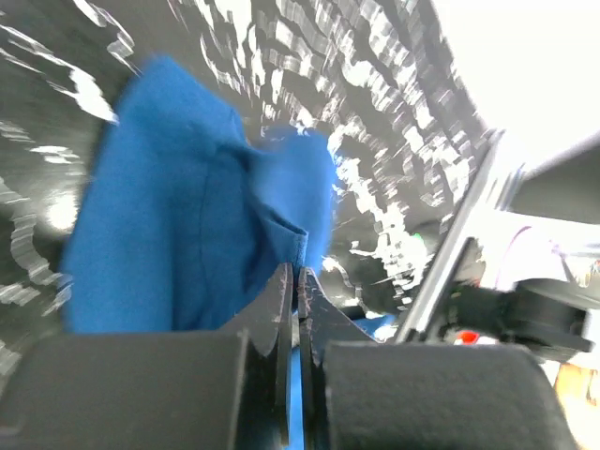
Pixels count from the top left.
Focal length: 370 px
- distance the surface at (302,86) to the surface at (139,169): 16.1 cm
- measured depth of the surface at (139,169): 22.8 cm
- camera-to-surface at (517,386) distance: 3.1 cm
